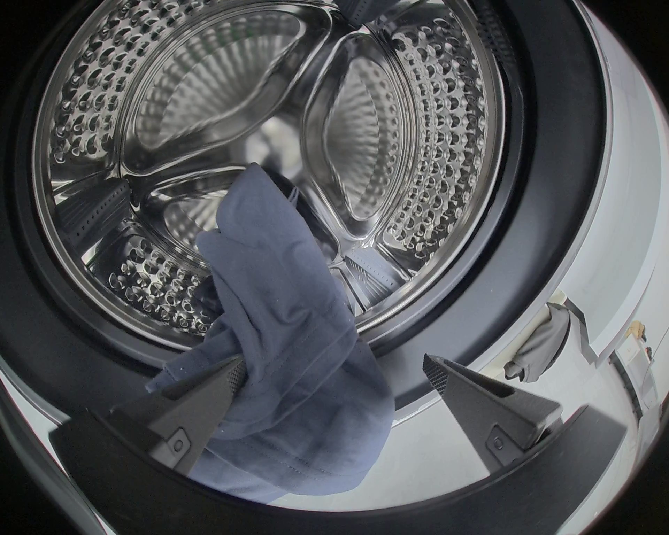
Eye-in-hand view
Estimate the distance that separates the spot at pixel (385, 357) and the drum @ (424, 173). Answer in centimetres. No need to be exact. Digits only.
28
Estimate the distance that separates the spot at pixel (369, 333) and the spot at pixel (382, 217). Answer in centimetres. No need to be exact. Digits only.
25
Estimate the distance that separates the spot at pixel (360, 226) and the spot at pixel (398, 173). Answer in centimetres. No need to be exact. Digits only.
12
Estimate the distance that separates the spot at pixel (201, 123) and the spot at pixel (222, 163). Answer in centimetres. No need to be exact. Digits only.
6
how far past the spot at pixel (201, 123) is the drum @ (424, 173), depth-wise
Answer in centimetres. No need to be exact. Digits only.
9
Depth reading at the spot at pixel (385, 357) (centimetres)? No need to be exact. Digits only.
13
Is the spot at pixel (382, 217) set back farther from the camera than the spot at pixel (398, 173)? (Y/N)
Y
